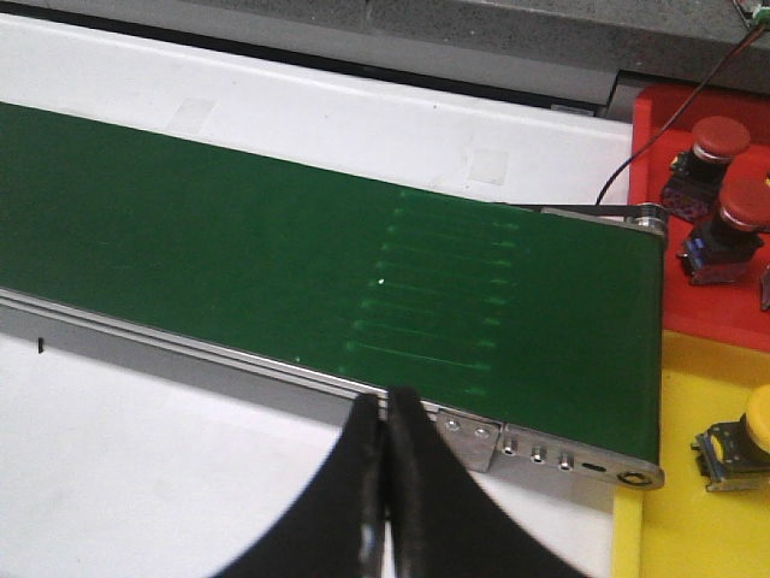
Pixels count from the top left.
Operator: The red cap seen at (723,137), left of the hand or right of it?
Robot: Right
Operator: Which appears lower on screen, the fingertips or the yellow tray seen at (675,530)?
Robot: The yellow tray seen at (675,530)
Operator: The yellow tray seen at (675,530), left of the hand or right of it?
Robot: Right
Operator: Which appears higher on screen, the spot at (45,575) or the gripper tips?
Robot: The gripper tips
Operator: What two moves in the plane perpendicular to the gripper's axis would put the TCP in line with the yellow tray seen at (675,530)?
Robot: 16.1 cm right, then 18.1 cm down
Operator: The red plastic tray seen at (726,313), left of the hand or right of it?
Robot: Right
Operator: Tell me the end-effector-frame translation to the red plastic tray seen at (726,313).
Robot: 23.5 cm right, then 10.0 cm down, then 28.4 cm forward
